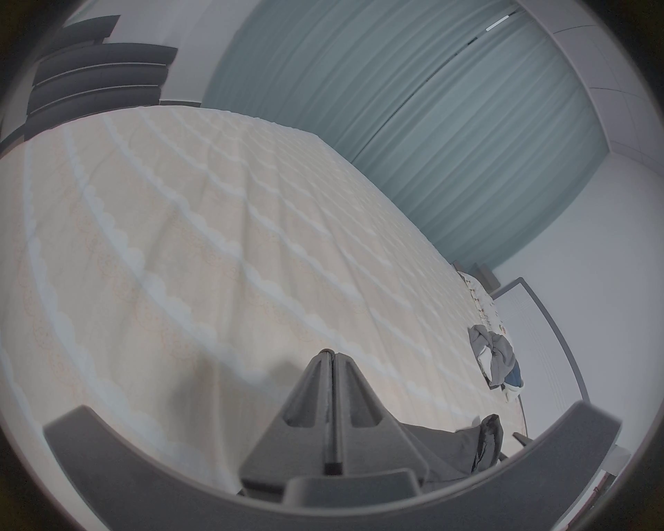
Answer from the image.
proximity winner pixel (x=352, y=207) vs pixel (x=367, y=351) = pixel (x=367, y=351)
proximity winner pixel (x=293, y=221) vs pixel (x=223, y=314) = pixel (x=223, y=314)
proximity winner pixel (x=396, y=187) vs pixel (x=202, y=304) = pixel (x=202, y=304)
distance camera to pixel (x=277, y=119) (centimeters) = 116.7
pixel (x=396, y=187) → pixel (x=293, y=221) length (centimeters) = 130.8
point-to-point distance pixel (x=352, y=207)–pixel (x=202, y=304) (centimeters) = 42.8
pixel (x=367, y=351) to pixel (x=223, y=314) dist (centimeters) = 16.1
